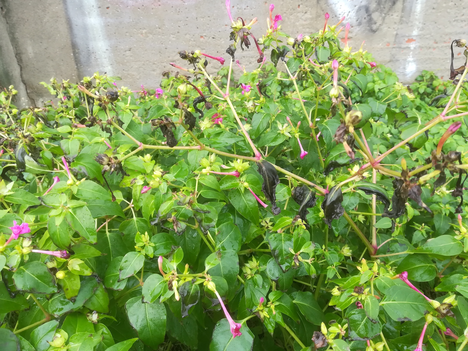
Give your best guess for how wide the green leaf @ [405, 303] is. [mm] Leave out the unit. 31
